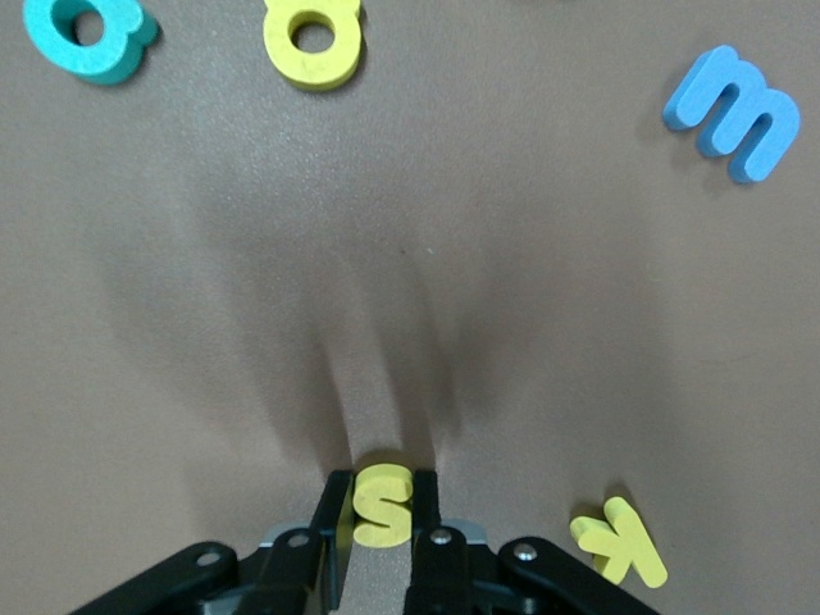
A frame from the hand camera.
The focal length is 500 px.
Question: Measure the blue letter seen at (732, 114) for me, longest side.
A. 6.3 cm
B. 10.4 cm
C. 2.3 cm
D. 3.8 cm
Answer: D

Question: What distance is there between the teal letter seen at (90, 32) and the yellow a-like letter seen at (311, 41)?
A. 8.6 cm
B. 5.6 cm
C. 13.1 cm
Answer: B

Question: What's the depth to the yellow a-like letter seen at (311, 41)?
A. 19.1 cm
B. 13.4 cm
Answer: B

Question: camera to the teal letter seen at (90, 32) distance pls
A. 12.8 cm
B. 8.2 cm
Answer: A

